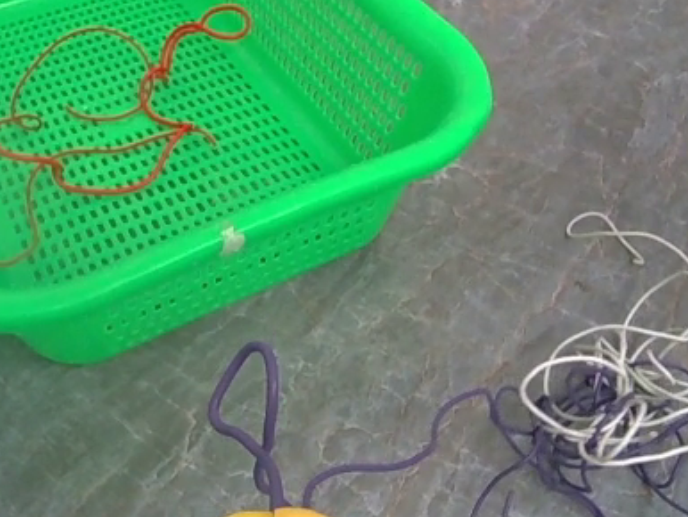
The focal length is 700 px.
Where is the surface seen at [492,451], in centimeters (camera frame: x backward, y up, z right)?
(-31.1, -8.5, 6.4)

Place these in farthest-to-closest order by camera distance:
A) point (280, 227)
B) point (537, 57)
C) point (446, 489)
point (537, 57) > point (446, 489) > point (280, 227)

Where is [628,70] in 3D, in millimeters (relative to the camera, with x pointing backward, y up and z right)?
(-497, 125, 189)

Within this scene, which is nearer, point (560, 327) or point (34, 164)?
point (560, 327)

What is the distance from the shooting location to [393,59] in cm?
35.7

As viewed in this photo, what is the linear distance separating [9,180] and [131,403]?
0.518ft

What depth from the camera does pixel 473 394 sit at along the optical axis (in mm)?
329

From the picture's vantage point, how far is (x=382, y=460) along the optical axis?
303mm

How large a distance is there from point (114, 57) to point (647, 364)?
0.361 m

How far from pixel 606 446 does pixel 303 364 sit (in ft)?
0.452

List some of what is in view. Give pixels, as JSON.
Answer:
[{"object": "red cable", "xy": [86, 134]}, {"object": "green basket", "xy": [416, 125]}]

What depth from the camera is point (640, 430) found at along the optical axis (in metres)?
0.324

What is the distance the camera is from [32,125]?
0.403m

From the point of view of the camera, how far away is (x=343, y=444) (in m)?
0.306

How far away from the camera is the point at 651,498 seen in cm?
30.6

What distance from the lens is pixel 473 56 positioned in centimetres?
32.6

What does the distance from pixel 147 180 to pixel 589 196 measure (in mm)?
249

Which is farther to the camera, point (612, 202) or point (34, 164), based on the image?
point (612, 202)
